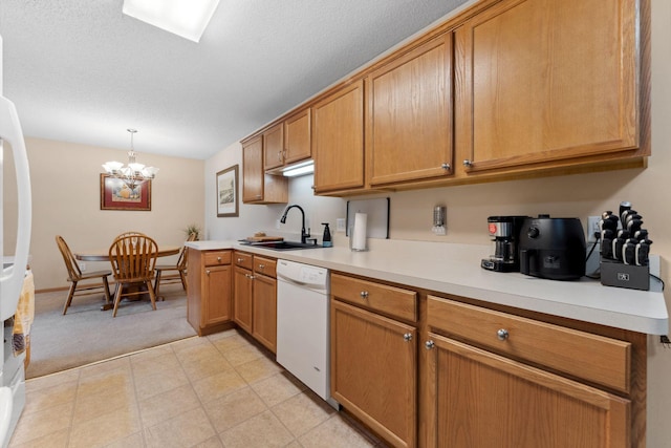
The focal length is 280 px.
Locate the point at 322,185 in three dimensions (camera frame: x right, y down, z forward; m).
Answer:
(-0.10, -0.29, 2.13)

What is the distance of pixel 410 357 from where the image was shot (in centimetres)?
117

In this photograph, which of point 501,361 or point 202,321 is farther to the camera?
point 202,321

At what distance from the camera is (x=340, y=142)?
1981mm

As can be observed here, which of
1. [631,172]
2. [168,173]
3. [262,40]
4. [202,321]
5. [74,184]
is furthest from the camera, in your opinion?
[168,173]

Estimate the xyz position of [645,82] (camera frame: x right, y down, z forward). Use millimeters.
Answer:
(1058, -483, 958)

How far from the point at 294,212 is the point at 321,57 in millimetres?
1485

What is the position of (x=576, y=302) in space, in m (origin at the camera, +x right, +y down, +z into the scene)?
(0.67, 0.22, 0.78)

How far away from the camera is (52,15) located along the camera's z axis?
1.67 metres

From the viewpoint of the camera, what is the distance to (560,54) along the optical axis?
1054mm

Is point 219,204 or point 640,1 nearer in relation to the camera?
point 640,1

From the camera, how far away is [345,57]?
2.12 meters

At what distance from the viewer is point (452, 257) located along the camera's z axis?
1.62 m

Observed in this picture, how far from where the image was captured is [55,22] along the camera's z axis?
173 centimetres

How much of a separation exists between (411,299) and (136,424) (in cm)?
162

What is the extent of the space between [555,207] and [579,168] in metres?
0.20

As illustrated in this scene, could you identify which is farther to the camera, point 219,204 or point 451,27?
point 219,204

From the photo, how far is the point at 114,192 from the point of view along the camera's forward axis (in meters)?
4.67

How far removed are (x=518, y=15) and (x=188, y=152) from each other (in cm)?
509

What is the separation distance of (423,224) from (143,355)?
7.90 feet

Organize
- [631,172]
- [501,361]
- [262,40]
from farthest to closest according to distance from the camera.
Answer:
[262,40], [631,172], [501,361]

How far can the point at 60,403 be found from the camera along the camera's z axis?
1.67 meters

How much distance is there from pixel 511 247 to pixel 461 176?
39 centimetres
